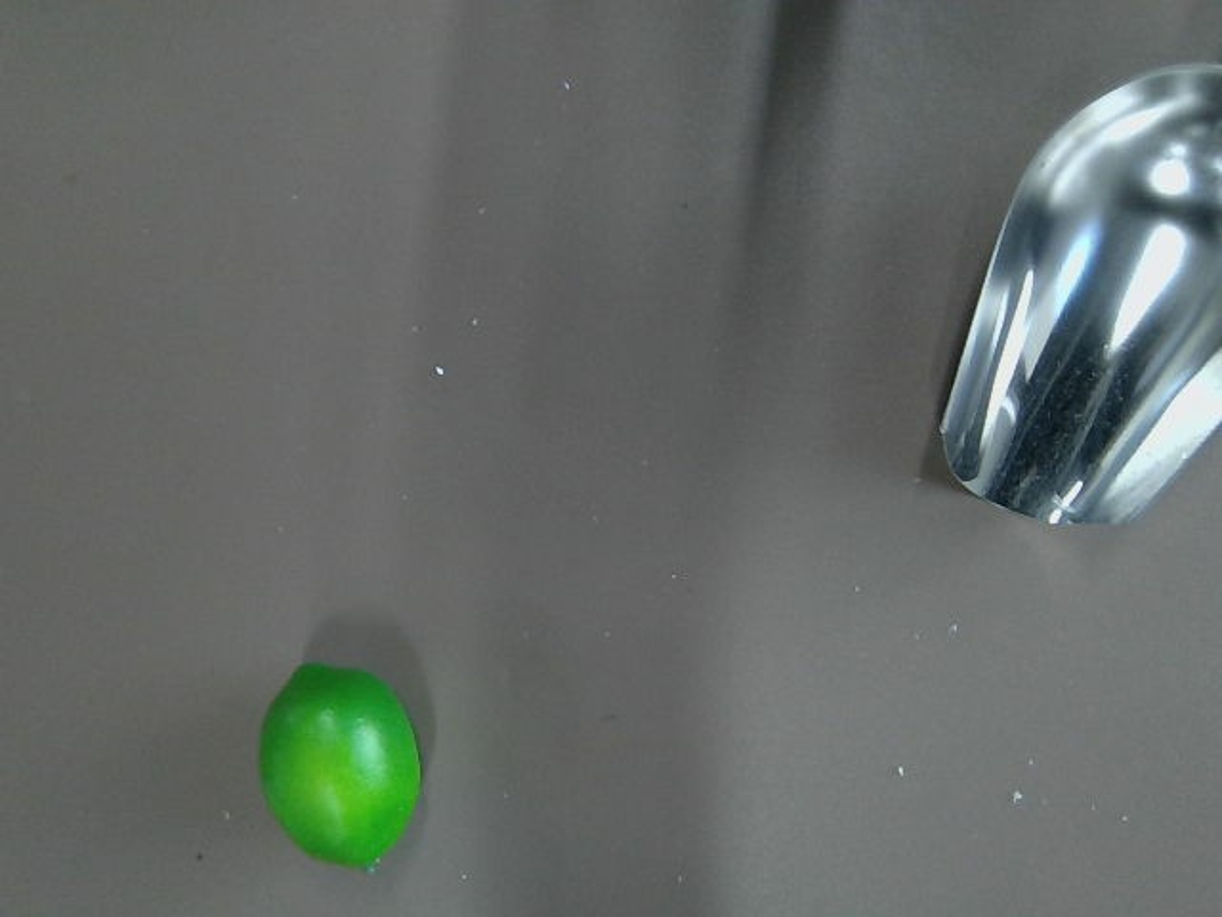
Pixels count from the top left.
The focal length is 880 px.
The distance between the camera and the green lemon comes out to 30.4 cm.
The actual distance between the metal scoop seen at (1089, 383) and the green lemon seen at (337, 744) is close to 28.0 cm.
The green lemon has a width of 5.6 cm.
